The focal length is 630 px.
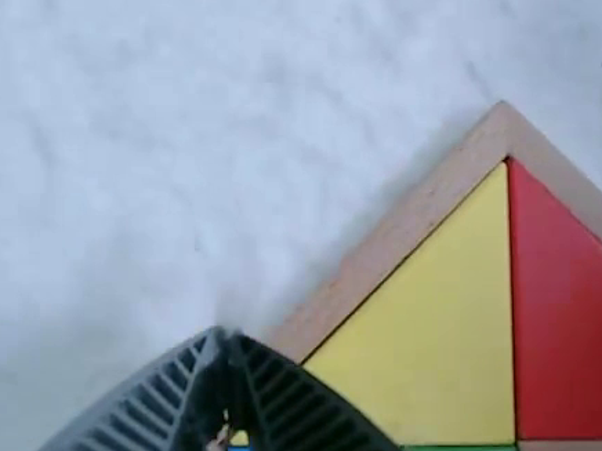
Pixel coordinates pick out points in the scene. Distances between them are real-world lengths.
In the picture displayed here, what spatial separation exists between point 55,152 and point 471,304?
10.7 cm

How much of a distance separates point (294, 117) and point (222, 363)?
64 millimetres

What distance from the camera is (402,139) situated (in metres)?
0.16

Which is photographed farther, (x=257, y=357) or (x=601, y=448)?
(x=601, y=448)

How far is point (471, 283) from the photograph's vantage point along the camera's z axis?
15.4 cm

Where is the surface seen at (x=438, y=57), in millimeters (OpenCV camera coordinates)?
(33, -41, 158)

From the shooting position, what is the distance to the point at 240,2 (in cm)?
15.3

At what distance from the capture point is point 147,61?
151 mm

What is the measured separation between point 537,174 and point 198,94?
3.28 inches

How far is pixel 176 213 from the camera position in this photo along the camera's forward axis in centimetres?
15.2

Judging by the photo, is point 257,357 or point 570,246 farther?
point 570,246

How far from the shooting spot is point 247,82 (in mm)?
154

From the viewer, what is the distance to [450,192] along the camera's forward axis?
154 mm

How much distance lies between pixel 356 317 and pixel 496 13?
0.267 feet

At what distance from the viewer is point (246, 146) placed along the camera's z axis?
15.4cm

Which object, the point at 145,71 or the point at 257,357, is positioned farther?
the point at 145,71

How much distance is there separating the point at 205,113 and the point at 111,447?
0.279ft

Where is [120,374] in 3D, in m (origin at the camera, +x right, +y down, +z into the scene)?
(-0.044, 0.036, 0.150)

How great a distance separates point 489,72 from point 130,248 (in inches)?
3.84

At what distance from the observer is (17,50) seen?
0.490ft

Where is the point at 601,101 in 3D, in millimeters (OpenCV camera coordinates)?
(72, -30, 160)
